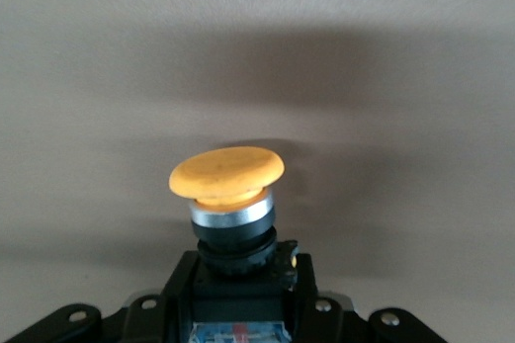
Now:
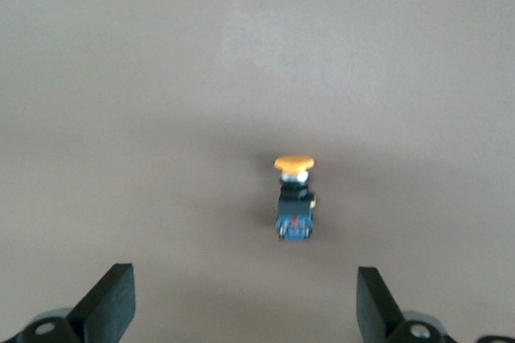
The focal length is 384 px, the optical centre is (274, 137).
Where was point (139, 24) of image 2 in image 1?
out of view
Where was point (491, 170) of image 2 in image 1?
out of view
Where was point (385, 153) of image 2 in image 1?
[405, 68]
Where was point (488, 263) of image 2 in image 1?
out of view
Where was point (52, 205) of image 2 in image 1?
out of view
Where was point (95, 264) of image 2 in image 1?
out of view
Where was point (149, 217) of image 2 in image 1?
out of view
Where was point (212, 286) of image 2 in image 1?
out of view
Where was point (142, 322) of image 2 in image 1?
out of view
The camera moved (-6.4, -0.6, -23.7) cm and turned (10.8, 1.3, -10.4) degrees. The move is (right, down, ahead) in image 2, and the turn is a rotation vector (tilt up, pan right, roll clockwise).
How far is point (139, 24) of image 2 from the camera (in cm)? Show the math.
Same point in image 1: out of view, so can't triangulate
Depth: about 39.4 cm
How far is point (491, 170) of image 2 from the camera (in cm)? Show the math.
Same point in image 1: out of view, so can't triangulate
Depth: about 37.9 cm
